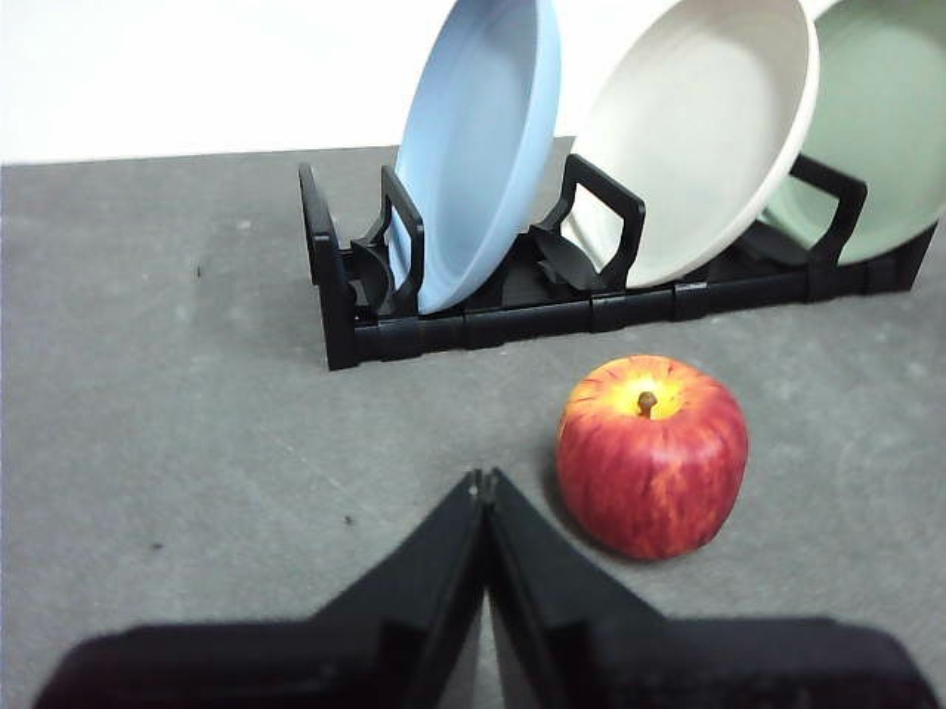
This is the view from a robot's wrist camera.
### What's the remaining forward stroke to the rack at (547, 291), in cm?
32.7

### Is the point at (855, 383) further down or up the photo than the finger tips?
Up.

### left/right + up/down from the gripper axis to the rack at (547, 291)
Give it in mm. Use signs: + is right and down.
+41, +45

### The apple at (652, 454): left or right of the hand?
right

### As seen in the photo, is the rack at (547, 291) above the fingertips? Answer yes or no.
Yes.

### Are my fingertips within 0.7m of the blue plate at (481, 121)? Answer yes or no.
Yes.

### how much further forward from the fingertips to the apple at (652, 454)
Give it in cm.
10.2

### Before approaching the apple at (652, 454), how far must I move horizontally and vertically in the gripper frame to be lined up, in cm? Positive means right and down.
+5.8, +4.3

